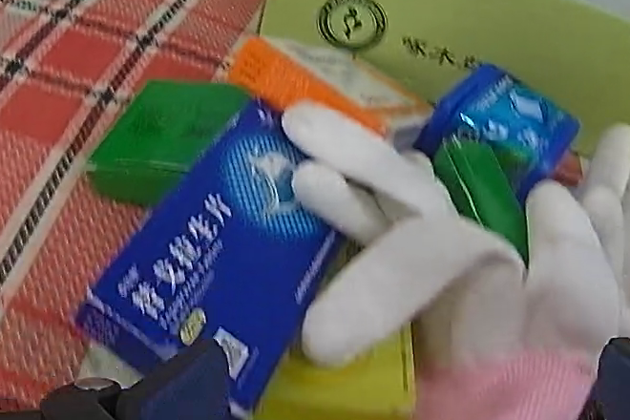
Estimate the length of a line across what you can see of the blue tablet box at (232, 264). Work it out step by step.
Physical size ≈ 5.5 cm
Edges: (158, 205), (302, 319)
Size in the image = √((302 − 158)² + (319 − 205)²) = 184 px
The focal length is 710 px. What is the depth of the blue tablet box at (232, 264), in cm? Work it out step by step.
Depth = focal length × physical size / size in the image = 710 × 5.5 / 184 = 21.2 cm
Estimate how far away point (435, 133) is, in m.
0.304
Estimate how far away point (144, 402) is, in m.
0.104
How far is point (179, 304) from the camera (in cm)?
18.5
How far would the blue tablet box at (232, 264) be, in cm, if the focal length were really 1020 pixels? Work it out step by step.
Depth = focal length × physical size / size in the image = 1020 × 5.5 / 184 = 30.5 cm
